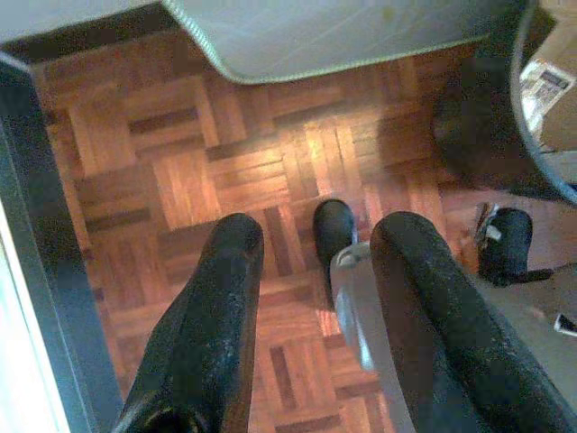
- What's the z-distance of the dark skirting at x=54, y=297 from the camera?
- 58.8 cm
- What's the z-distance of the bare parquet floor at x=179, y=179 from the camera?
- 63.5 cm
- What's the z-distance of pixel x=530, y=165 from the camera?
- 34.7 cm
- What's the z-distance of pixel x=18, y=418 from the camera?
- 51.5 cm
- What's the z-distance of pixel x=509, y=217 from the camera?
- 61.2 cm
